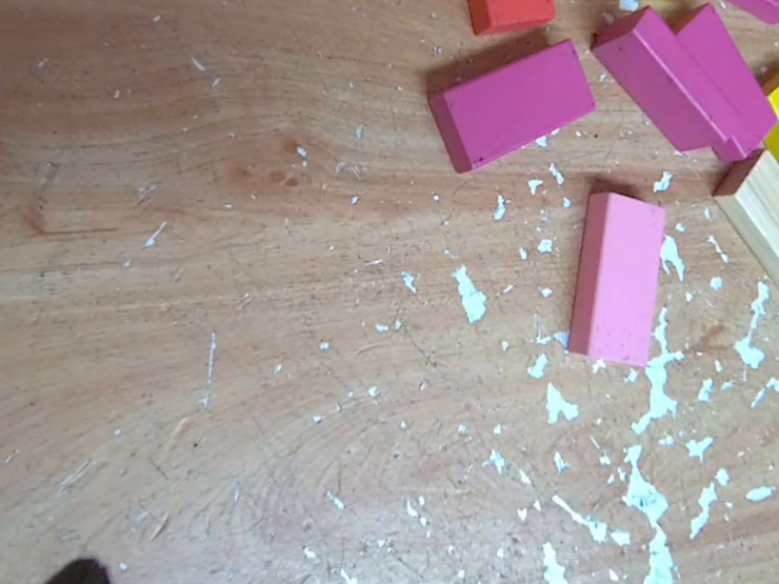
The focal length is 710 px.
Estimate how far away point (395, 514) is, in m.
0.243
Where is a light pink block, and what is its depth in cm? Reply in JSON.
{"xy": [624, 225], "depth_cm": 27.6}
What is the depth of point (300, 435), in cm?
23.2
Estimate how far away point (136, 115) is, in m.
0.219
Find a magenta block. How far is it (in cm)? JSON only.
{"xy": [519, 102], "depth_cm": 25.9}
